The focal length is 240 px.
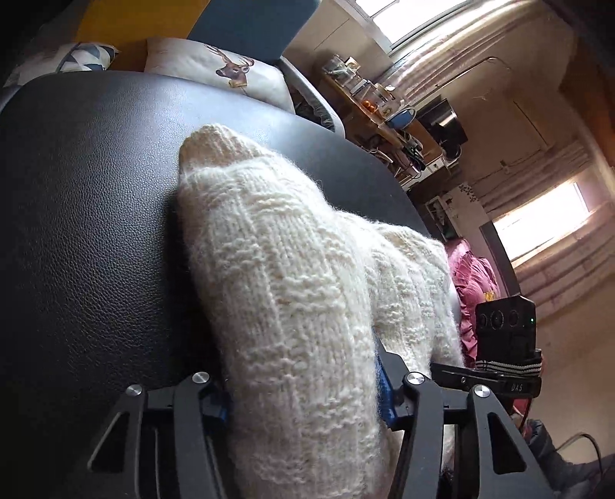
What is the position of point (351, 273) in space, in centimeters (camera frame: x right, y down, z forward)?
(1.8, 0.2, 9.7)

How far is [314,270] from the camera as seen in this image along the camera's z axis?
0.089 m

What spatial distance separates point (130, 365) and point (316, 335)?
0.103 meters

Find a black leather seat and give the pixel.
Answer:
(96,230)

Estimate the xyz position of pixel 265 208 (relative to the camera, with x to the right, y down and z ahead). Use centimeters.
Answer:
(-1.8, -2.5, 9.6)

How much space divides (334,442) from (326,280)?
6.2cm

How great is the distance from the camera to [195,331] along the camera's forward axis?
0.421ft

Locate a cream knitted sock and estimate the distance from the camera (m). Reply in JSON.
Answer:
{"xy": [292, 292], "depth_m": 0.084}

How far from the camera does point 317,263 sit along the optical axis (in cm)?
9.1

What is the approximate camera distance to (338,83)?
96.2cm

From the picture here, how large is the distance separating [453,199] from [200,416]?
3.018 metres

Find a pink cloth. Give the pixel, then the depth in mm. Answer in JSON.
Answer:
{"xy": [473, 284], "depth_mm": 913}

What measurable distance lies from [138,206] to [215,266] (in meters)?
0.102

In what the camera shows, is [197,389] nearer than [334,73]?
Yes

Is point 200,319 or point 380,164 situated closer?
point 200,319

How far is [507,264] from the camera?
6.838ft

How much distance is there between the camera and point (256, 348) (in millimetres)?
79

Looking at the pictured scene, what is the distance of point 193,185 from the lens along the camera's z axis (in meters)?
0.109

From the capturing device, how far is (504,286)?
213.3 cm

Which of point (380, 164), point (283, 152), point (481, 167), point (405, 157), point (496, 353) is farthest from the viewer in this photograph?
point (481, 167)

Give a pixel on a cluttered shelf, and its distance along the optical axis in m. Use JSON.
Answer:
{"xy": [369, 104], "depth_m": 1.061}
